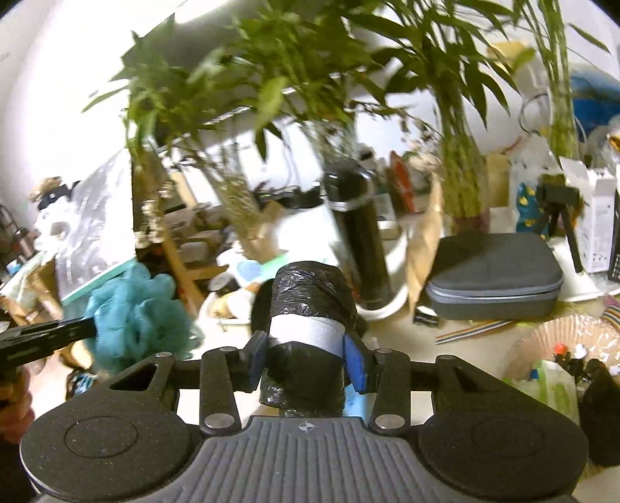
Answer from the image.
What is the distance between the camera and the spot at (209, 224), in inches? 47.4 inches
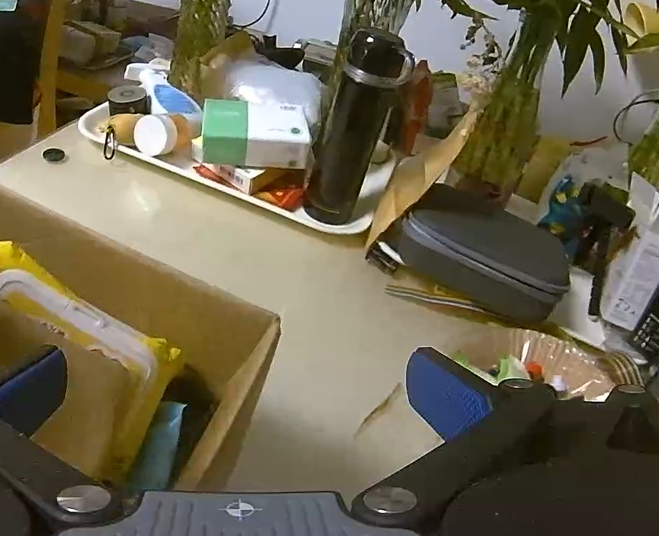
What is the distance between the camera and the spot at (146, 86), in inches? 29.5 inches
